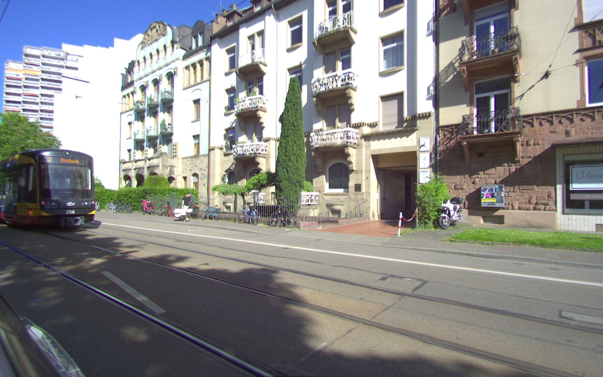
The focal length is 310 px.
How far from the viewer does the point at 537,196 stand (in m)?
13.9

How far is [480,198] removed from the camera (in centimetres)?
1527

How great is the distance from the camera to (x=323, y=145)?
68.2 feet

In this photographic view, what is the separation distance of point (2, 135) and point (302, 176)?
211 feet

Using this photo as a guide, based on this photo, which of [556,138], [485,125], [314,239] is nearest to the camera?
[314,239]

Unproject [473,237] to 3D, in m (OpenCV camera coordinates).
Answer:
(5.83, 1.63, 10.37)

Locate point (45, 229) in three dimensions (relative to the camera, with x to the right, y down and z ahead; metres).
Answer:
(-11.38, 1.86, 14.20)

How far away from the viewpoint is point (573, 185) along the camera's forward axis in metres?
13.1

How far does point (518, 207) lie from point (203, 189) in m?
24.4

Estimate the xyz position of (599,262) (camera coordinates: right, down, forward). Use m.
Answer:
(7.17, 1.72, 7.42)

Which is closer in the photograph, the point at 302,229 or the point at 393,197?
the point at 302,229

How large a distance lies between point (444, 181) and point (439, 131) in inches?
116

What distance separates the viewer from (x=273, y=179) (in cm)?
1723

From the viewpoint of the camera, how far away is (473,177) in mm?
15473

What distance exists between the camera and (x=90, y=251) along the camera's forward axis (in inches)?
326

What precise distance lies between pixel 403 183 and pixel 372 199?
5351 mm

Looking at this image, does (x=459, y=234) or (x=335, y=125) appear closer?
(x=459, y=234)

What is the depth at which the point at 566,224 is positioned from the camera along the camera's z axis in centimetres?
1323

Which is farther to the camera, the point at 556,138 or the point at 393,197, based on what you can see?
the point at 393,197

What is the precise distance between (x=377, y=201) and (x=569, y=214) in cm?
893

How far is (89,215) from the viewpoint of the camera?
13.2 m

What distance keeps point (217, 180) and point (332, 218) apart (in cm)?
1423

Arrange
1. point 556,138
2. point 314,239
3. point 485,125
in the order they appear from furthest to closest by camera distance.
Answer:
point 485,125 → point 556,138 → point 314,239
